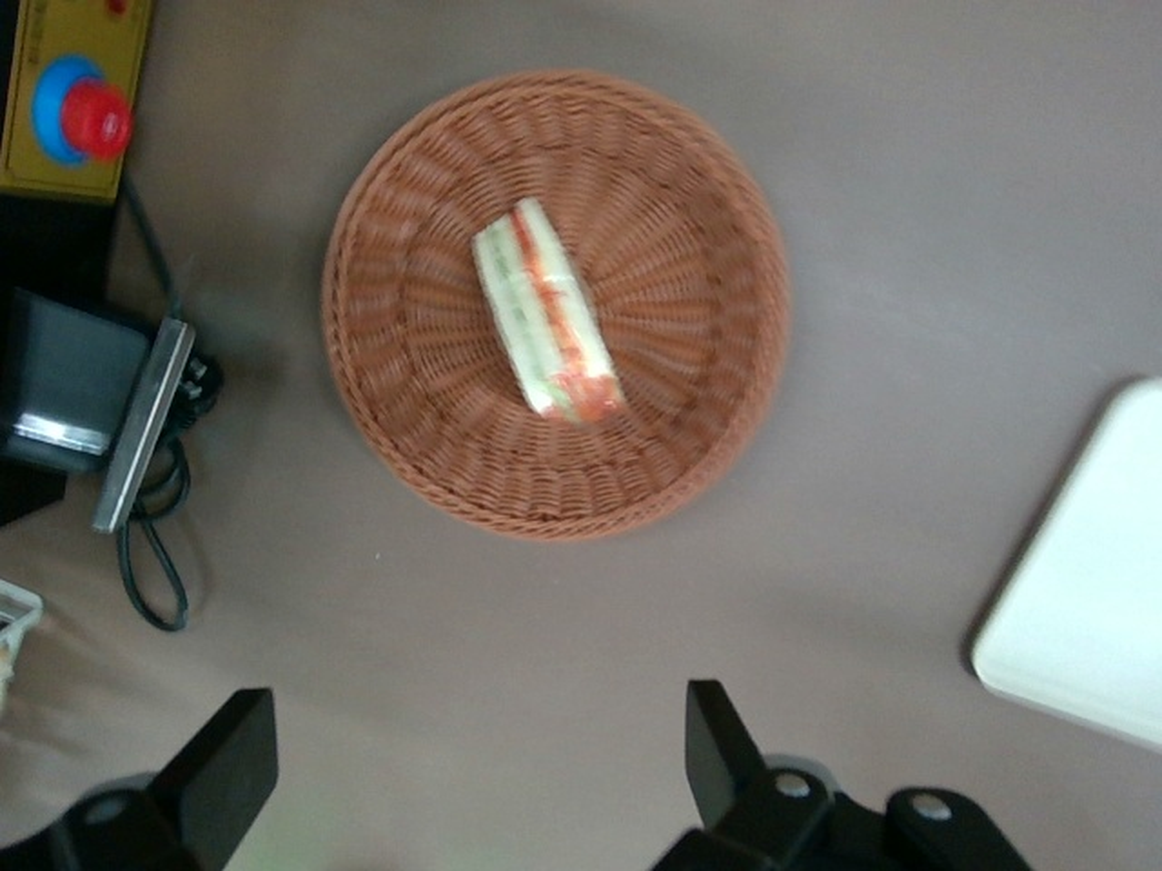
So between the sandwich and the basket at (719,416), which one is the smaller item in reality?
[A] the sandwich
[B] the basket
[A]
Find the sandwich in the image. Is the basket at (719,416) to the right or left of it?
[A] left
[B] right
[B]
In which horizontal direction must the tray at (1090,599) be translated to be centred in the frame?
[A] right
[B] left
[B]
